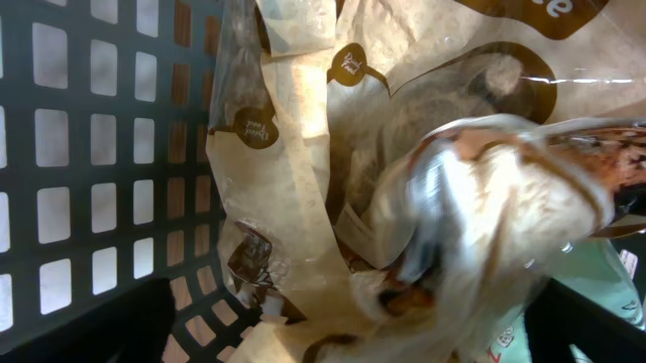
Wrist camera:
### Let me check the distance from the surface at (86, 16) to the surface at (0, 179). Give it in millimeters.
78

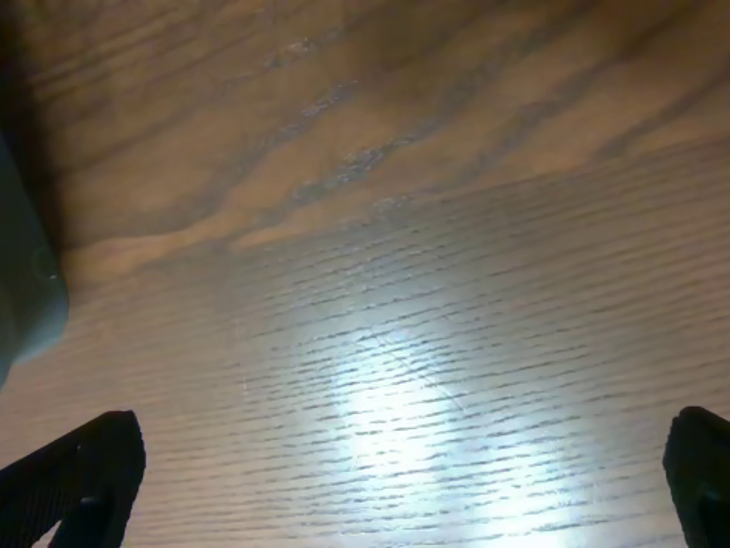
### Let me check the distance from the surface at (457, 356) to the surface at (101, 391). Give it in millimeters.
174

